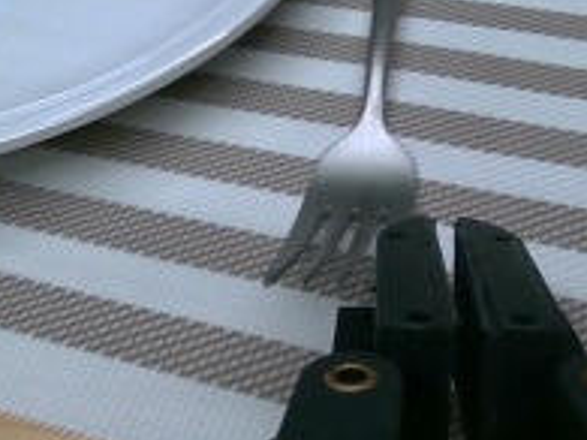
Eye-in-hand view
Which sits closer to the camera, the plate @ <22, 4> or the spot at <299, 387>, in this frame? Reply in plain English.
That would be the spot at <299, 387>.
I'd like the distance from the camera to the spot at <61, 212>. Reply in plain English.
I'd estimate 6.0 inches.
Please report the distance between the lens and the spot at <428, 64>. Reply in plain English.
It's about 6.5 inches away.
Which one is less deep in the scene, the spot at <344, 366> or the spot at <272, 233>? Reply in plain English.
I'd say the spot at <344, 366>.
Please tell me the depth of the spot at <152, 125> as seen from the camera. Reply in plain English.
About 6.6 inches.
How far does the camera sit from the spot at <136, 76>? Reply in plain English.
Depth: 5.9 inches.
